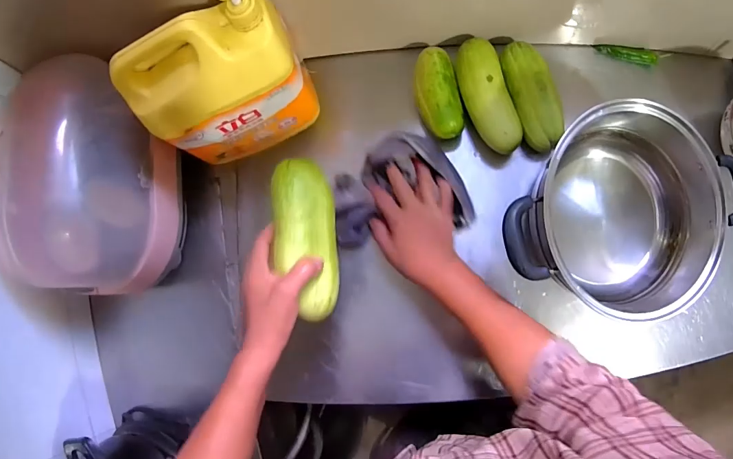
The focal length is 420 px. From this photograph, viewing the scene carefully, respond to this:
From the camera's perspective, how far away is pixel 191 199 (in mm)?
650

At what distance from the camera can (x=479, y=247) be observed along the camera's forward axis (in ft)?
1.89

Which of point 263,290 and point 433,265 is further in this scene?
point 433,265

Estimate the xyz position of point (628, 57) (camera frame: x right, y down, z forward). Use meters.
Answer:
(0.433, -0.278, 0.557)

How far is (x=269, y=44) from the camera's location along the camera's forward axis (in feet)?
1.35

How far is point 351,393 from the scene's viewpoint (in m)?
0.63

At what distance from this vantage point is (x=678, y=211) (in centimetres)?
49.0

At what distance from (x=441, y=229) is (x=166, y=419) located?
0.57 meters

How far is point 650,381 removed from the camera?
126.6 cm

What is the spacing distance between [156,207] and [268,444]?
435 mm

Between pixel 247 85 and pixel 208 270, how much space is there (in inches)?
12.65

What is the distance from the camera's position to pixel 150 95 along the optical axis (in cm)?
41.2

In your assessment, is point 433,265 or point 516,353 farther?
point 433,265

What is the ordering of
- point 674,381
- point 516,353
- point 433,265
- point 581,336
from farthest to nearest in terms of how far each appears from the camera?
point 674,381 → point 581,336 → point 433,265 → point 516,353

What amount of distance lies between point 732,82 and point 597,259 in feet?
1.58

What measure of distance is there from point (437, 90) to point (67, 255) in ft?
1.89

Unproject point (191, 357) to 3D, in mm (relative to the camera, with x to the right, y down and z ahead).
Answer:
(-293, 217, 646)

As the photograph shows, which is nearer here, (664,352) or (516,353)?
(516,353)

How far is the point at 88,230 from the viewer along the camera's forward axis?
529 millimetres

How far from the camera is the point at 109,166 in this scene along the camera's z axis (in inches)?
20.44

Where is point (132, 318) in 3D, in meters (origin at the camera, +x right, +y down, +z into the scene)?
(-0.420, 0.164, 0.666)

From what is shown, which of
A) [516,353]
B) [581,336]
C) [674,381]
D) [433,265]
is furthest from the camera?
[674,381]

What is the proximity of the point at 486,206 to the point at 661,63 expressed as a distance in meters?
0.41
